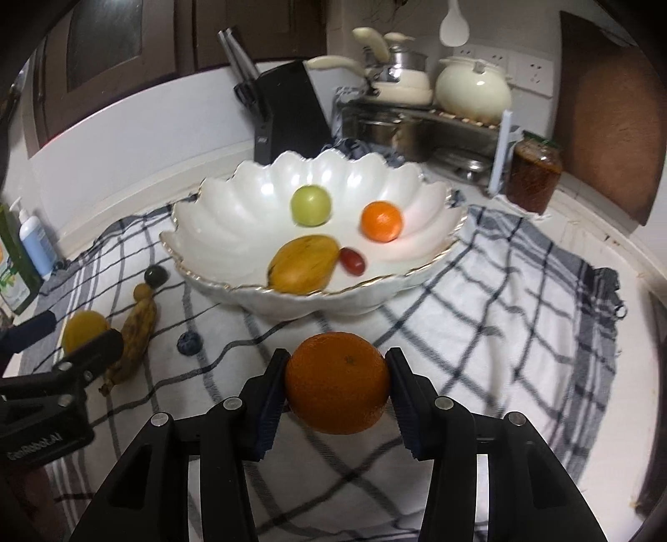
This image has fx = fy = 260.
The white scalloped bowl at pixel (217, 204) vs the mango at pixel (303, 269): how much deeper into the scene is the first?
My estimate is 87mm.
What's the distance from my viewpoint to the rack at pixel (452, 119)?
Its depth is about 349mm.
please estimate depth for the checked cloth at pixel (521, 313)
Close to 194mm.
